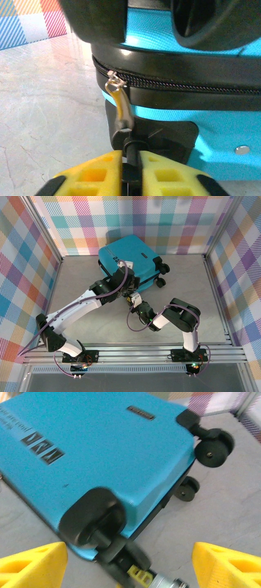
Q: Determine if the zipper at (183, 85) is positioned left of the end effector.
a: No
b: Yes
A: a
Q: How far is the zipper at (183, 85) beyond where the jaws currently end, along the gripper axis? In meters, please.
A: 0.011 meters.
Q: In the wrist image, what vertical offset does the zipper at (183, 85) have from the end effector's pointing axis?
a: down 0.041 meters
b: up 0.041 meters
A: b
